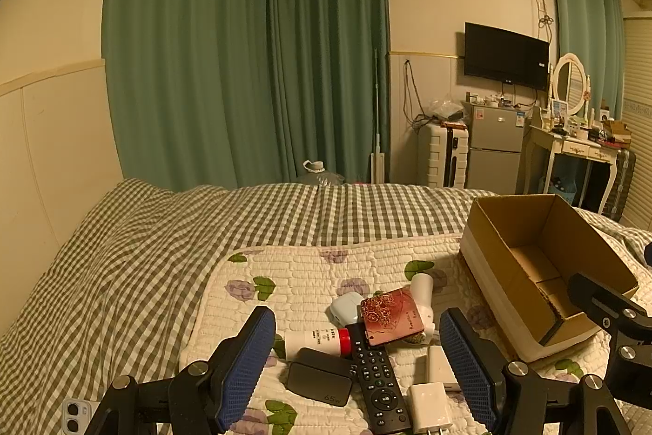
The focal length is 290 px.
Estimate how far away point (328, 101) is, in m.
1.992
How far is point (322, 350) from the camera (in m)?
0.295
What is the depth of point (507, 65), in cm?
159.8
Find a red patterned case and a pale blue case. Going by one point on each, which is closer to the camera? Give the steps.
Red patterned case: at (390, 322), depth: about 31.8 cm
Pale blue case: at (345, 308), depth: about 35.2 cm
Compare the depths: 31.8 < 35.2
Closer to the camera: red patterned case
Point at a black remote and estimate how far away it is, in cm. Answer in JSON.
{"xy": [377, 377], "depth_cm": 27.5}
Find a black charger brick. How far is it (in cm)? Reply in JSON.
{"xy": [320, 382], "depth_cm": 25.2}
